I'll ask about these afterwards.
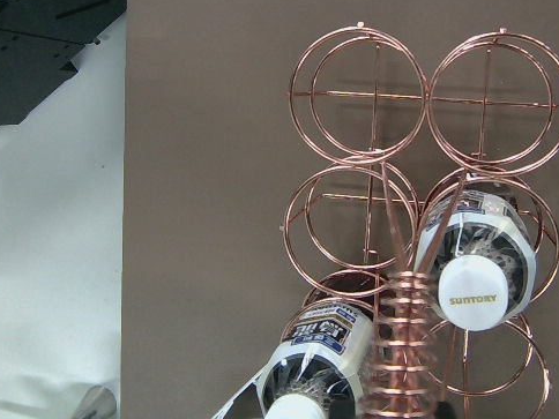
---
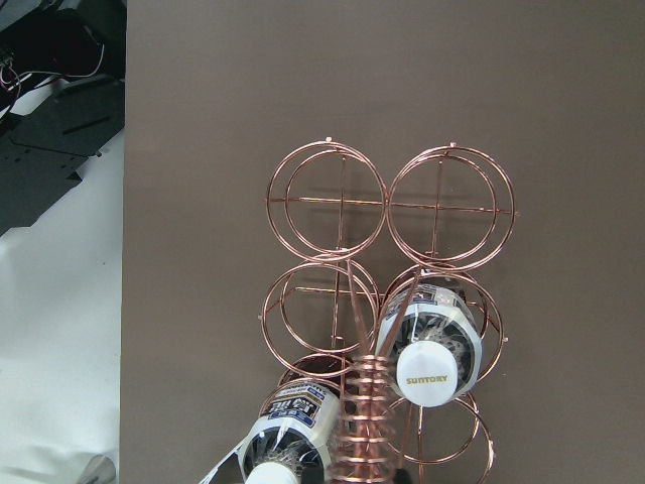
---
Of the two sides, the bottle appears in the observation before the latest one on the right.
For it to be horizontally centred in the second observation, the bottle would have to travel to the left.
